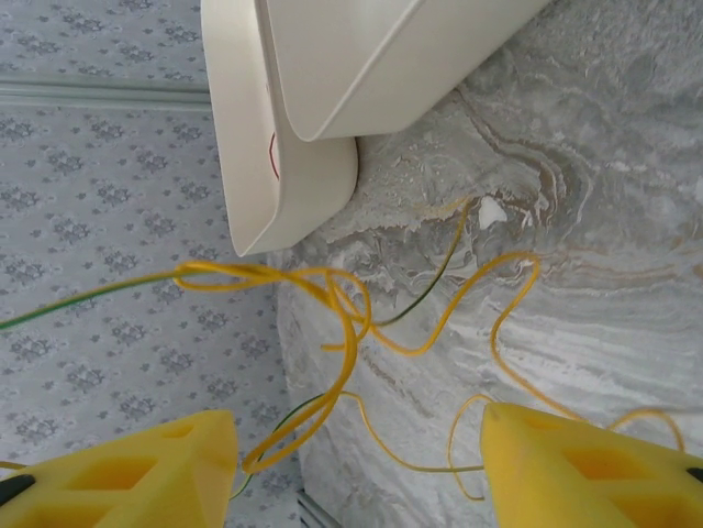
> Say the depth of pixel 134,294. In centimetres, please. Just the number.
69.3
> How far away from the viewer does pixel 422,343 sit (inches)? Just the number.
12.7
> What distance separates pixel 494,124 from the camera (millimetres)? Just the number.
232
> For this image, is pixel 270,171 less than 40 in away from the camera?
yes
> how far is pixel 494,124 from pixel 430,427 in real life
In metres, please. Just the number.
0.221
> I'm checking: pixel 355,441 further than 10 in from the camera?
yes
